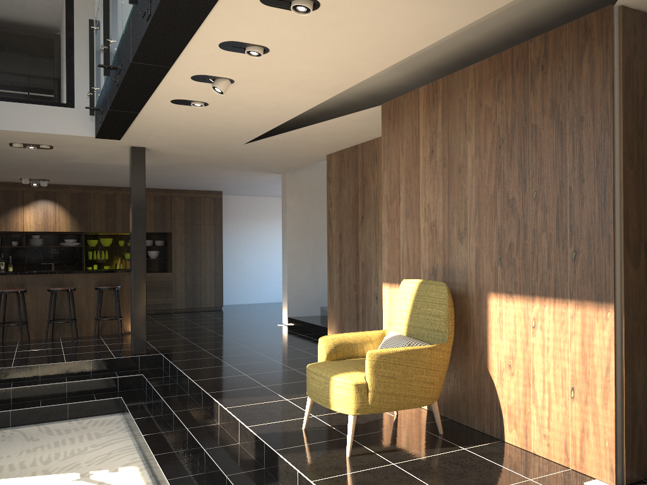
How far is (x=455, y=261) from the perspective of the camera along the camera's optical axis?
170 inches

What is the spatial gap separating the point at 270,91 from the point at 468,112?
170cm

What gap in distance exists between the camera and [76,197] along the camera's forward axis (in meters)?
11.4

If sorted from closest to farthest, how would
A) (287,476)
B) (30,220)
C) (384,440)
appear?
(287,476) < (384,440) < (30,220)

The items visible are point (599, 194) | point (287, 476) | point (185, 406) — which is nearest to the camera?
point (599, 194)

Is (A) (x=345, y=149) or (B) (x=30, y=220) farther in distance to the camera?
(B) (x=30, y=220)

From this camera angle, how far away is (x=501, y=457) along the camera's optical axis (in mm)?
3576

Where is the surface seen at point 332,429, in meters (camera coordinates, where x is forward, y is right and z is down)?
(4.17, 0.06, 1.33)

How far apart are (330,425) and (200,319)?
7.01m

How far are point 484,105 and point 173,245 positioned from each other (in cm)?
945

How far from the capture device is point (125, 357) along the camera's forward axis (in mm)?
7059

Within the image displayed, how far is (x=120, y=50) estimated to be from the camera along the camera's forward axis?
177 inches

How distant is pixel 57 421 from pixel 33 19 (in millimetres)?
25868

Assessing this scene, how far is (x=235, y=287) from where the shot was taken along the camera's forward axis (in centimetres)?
1385

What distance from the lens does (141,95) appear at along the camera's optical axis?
481cm

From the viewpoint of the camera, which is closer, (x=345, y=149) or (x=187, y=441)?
(x=187, y=441)

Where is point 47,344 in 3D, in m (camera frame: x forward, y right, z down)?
(8.07, -3.98, 1.36)

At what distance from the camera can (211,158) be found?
8.29m

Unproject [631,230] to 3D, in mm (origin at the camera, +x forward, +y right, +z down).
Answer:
(3166, 1741, -109)

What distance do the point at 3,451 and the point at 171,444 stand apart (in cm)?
173

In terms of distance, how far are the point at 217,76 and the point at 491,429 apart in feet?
10.9

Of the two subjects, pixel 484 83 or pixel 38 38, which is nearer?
pixel 484 83

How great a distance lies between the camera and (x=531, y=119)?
3.63m
